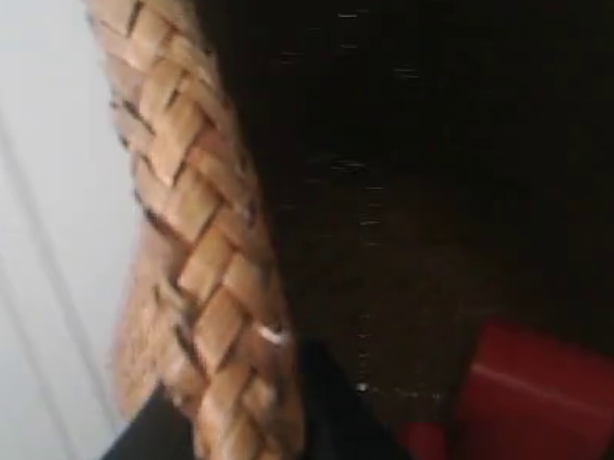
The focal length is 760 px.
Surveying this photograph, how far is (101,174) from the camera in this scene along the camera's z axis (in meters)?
0.962

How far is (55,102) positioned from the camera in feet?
3.001

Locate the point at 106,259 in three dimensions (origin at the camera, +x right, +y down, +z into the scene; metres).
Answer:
(-0.264, 0.039, 0.988)

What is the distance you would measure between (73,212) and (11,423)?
0.919 ft

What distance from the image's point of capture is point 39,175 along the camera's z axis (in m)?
0.925

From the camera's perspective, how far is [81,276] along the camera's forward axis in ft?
3.201

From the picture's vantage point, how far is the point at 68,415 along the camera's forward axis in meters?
1.000

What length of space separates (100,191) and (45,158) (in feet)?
0.268

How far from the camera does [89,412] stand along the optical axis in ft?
3.318

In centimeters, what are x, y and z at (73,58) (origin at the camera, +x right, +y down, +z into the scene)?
(-28.8, -21.2, 91.5)

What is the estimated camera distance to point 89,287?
984 mm

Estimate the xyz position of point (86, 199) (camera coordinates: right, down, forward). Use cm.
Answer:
(-28.4, -3.9, 96.1)

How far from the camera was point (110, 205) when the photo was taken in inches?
38.54

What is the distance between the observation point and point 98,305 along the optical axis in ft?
3.259
